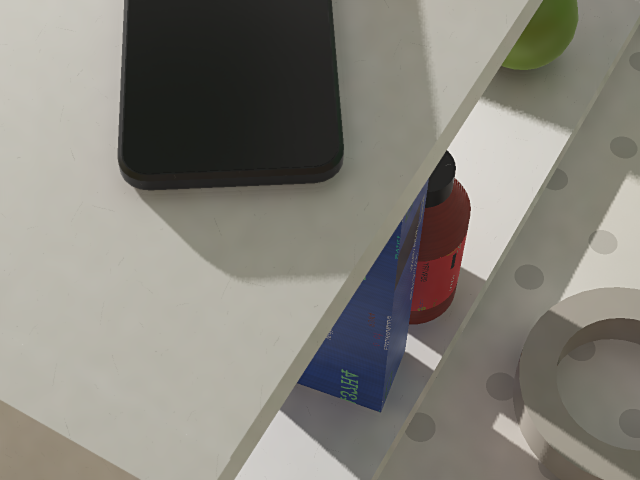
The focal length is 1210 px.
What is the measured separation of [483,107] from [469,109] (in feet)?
1.002

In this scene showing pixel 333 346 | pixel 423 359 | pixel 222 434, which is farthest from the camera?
pixel 423 359

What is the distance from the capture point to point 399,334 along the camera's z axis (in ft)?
1.941

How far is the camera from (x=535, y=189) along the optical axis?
2.298 ft

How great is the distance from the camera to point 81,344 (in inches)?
14.39

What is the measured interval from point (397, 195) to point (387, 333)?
16.6 centimetres

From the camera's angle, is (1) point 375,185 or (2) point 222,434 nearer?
(2) point 222,434

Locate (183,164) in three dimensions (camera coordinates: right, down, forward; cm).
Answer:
(-4.4, -2.4, 39.2)

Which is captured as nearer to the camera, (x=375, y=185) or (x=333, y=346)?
(x=375, y=185)

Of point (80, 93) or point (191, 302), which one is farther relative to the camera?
point (80, 93)

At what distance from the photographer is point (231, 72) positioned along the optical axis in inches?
16.26

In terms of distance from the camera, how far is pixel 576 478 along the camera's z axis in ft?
2.005

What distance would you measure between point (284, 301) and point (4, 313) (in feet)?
0.282

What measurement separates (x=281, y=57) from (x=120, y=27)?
0.206 feet

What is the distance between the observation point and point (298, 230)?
388 millimetres

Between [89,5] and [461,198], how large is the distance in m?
0.226

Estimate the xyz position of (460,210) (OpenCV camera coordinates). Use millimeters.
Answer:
(69, -14, 591)

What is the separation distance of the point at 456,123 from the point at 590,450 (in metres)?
0.250

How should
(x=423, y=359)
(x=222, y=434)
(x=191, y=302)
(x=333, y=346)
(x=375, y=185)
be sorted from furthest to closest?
(x=423, y=359) → (x=333, y=346) → (x=375, y=185) → (x=191, y=302) → (x=222, y=434)

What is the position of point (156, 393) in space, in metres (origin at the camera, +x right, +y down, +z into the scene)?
(-0.048, 0.045, 0.357)

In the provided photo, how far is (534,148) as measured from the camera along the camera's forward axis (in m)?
0.717

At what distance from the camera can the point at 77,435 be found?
34.9cm

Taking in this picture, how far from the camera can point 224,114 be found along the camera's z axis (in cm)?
40.3
